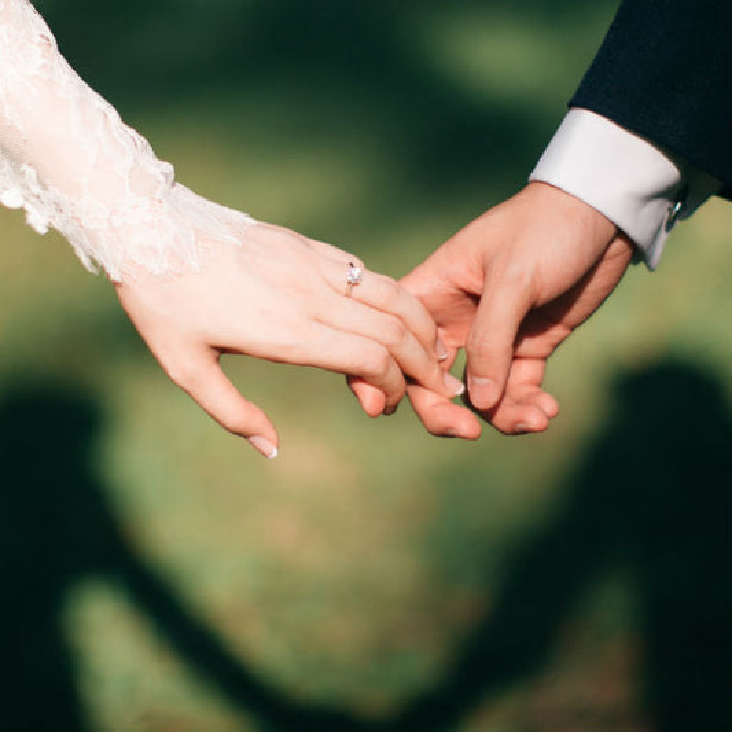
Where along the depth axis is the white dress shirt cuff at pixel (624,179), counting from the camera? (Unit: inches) The depth is 26.1 in.
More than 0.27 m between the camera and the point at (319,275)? yep
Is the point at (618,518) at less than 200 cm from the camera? yep
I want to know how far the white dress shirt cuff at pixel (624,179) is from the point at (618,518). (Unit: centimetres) My estimate is 24.6 cm.
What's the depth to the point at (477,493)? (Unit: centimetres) 85.2 cm.
